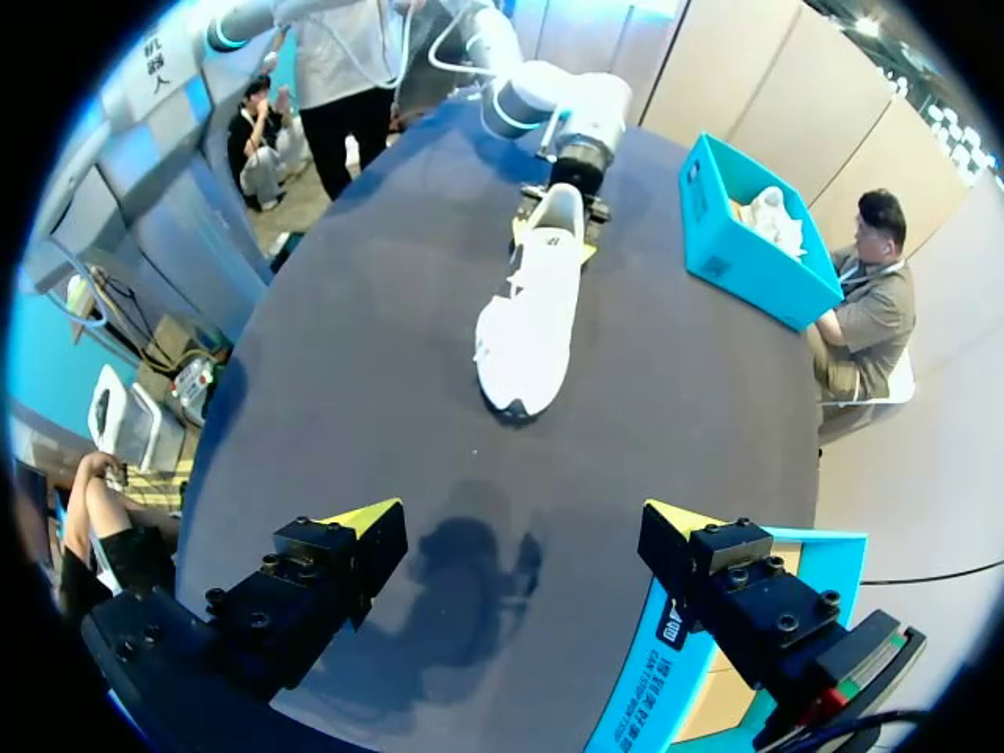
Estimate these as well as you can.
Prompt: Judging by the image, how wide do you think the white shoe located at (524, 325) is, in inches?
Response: 3.4 inches.

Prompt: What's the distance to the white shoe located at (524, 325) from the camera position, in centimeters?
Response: 33.1 centimeters.

